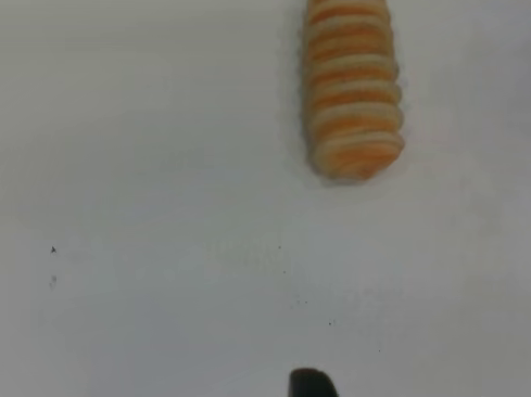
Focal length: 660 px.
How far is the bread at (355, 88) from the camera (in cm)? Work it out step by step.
Real size ≈ 6.3 cm
Edges: (304, 88), (399, 88)
Size in pixels = 399 − 304 = 95 px
Depth = focal length × real size / size in pixels = 660 × 6.3 / 95 = 43.8 cm
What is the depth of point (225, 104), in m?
0.482
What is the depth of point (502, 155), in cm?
47.3
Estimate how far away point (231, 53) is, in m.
0.492
